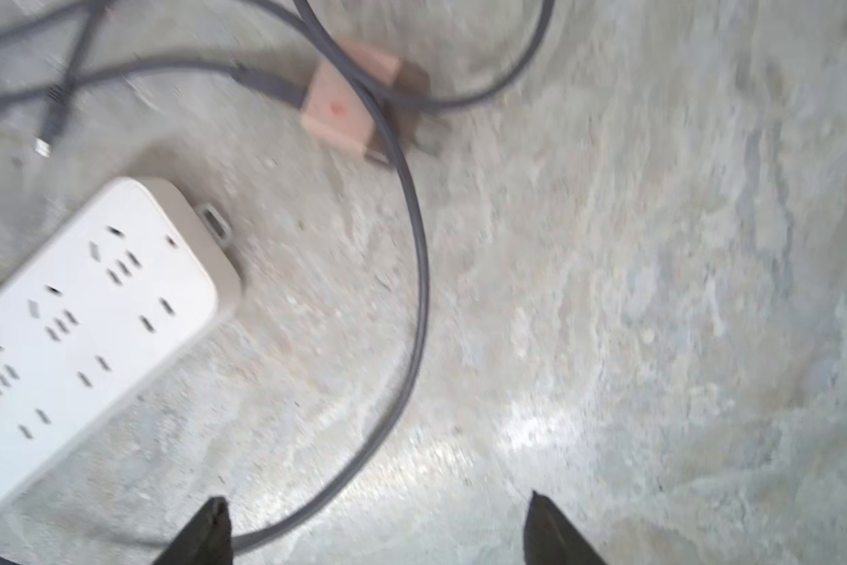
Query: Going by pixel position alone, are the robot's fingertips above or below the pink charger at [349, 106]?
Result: Below
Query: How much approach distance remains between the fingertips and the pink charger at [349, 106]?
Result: 137 mm
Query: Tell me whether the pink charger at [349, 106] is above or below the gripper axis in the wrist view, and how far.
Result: Up: 54 mm
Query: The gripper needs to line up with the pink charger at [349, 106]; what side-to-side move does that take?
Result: Left: 11 mm
